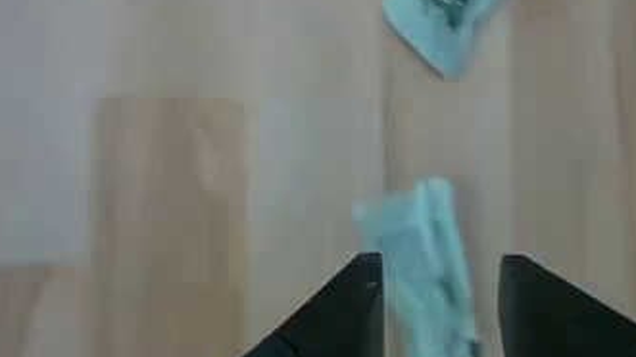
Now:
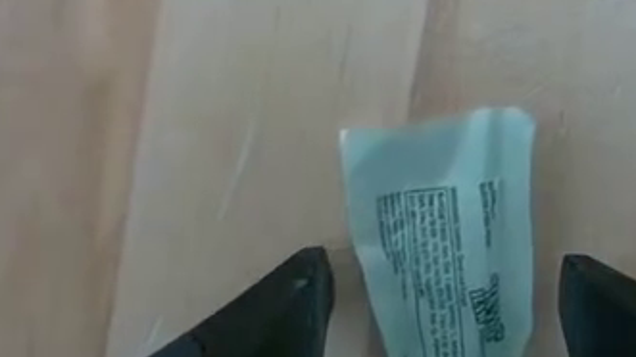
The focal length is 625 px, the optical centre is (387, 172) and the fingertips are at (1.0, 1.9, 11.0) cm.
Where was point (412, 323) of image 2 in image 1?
[404, 302]
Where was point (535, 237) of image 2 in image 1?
[463, 243]
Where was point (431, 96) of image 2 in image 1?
[395, 180]
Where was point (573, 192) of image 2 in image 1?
[476, 216]
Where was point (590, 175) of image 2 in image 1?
[483, 205]
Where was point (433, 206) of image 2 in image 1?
[407, 237]
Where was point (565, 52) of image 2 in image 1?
[458, 144]
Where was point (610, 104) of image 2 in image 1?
[484, 167]
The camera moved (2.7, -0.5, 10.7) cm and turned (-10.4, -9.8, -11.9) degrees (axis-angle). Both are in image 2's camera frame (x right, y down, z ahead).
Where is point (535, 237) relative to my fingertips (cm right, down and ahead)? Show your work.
Match in image 1: (463, 243)
Lens distortion: too large to triangulate
Estimated depth ≈ 9.6 cm
Right of the camera = (x − centre x) × depth / focal length = (535 − 387) × 9.6 / 625 = 2.3 cm
Down from the camera = (y − centre y) × depth / focal length = (237 − 172) × 9.6 / 625 = 1.0 cm
From the fingertips = (right, down, depth) − fingertips = (2.3, 1.0, 9.6) − (1.0, 1.9, 11.0) = (1.3, -0.9, -1.4) cm
Between the fingers? maybe
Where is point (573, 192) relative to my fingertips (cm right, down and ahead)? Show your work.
Match in image 1: (476, 216)
Lens distortion: too large to triangulate
Estimated depth ≈ 9.6 cm
Right of the camera = (x − centre x) × depth / focal length = (573 − 387) × 9.6 / 625 = 2.9 cm
Down from the camera = (y − centre y) × depth / focal length = (192 − 172) × 9.6 / 625 = 0.3 cm
From the fingertips = (right, down, depth) − fingertips = (2.9, 0.3, 9.6) − (1.0, 1.9, 11.0) = (1.9, -1.6, -1.4) cm
Between the fingers? no
